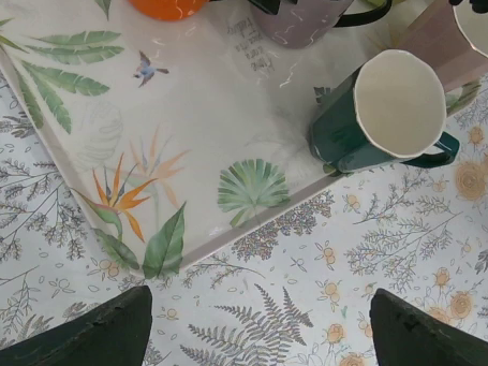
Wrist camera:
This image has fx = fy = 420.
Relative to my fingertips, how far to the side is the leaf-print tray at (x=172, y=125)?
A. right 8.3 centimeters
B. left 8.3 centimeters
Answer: B
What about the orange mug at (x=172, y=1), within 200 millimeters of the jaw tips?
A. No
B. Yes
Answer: A
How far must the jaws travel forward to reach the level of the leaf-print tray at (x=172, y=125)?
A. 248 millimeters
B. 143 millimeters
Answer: A
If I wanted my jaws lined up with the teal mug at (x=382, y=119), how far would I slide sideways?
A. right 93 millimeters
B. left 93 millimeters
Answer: A
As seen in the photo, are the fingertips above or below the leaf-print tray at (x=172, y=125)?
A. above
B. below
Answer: B
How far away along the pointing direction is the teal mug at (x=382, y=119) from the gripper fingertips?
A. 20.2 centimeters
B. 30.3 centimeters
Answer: A
